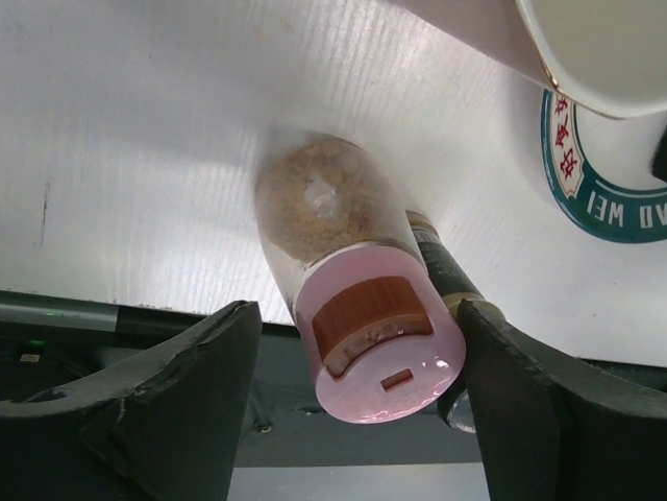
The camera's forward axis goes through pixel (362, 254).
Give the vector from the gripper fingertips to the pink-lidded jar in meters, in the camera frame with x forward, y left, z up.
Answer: (-0.028, -0.008, -0.006)
